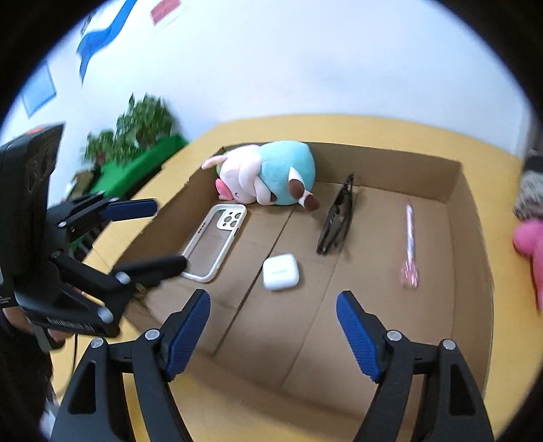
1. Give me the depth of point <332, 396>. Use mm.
Estimated at 154 millimetres.
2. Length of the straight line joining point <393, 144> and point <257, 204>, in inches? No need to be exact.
Straight line: 16 inches.
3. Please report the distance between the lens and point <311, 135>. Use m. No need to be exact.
Roughly 0.57 metres.
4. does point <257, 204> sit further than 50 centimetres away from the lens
Nope
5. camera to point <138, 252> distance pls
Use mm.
Roughly 286 millimetres.
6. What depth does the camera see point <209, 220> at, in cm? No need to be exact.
Around 37 centimetres.
